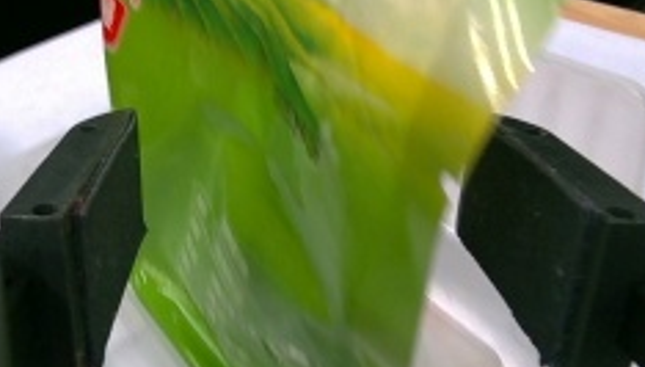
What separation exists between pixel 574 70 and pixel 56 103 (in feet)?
1.02

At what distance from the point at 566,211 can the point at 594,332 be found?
1.5 centimetres

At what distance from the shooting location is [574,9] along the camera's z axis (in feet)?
1.46

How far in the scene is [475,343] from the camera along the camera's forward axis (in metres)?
0.23

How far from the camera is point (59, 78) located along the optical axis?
1.306ft

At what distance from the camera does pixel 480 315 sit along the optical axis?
0.24 m

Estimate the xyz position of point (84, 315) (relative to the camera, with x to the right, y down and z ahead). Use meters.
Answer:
(-0.029, 0.016, 0.072)

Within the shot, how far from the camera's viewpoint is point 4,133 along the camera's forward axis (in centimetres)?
35.2

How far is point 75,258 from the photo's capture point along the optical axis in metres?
0.07

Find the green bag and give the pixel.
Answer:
(315, 144)

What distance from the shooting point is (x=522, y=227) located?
90 mm

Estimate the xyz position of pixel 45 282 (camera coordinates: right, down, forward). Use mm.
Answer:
(-33, 12, 68)

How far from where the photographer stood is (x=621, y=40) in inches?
15.02
